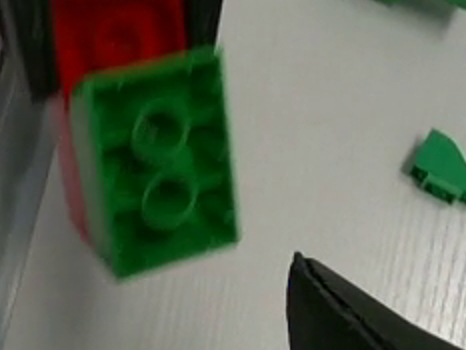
Is the green lego seen at (x=149, y=123) closer to the image's left edge than to its right edge?
yes
If you stood behind the camera looking the way it points, which hand would be on the side of the green lego seen at (x=149, y=123): left or right?
left
